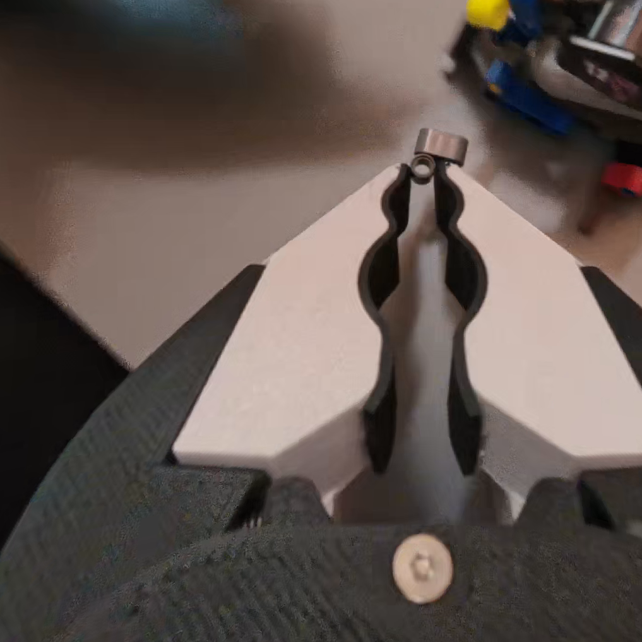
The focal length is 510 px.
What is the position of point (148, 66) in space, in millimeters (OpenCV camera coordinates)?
(-71, -109, 215)

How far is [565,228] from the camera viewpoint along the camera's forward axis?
0.152 m

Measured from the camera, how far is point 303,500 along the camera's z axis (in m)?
0.065

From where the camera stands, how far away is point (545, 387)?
0.070 m

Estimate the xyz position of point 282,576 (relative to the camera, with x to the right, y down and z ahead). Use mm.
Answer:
(-2, 23, 57)

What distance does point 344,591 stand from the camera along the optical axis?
55mm

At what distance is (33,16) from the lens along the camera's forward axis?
9.41 inches

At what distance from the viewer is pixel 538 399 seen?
0.069 metres

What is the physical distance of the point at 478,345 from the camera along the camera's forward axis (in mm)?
77

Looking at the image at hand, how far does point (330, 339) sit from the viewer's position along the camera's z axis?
8.3 centimetres

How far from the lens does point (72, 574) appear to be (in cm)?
6.5
